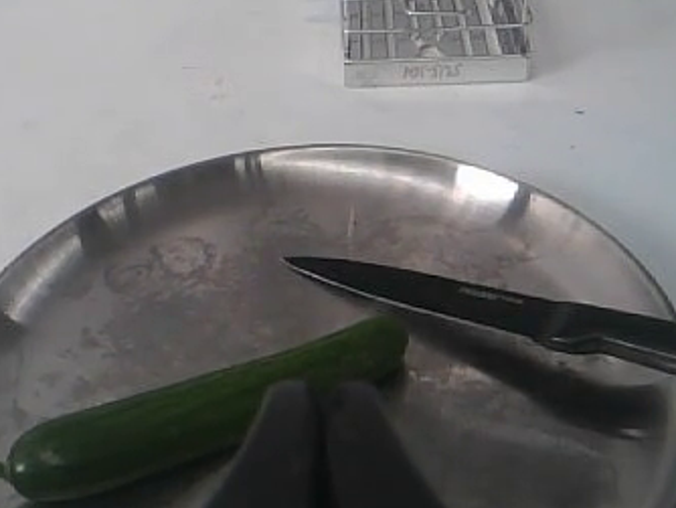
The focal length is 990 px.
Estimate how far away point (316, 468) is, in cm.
9.3
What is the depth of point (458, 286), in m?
0.362
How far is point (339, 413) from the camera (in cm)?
10.5
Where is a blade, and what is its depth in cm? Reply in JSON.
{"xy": [502, 310], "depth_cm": 34.4}
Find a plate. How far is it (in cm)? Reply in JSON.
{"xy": [561, 458], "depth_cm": 31.0}
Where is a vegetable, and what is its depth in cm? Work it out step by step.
Location: (83, 452)
Opposite edges: (170, 385), (193, 460)
Size in pixels = sqrt((193 - 170)^2 + (460 - 385)^2) = 78 px
Actual size: about 2.5 cm
Depth = focal length * actual size / size in pixels = 990 * 2.5 / 78 = 31.7 cm
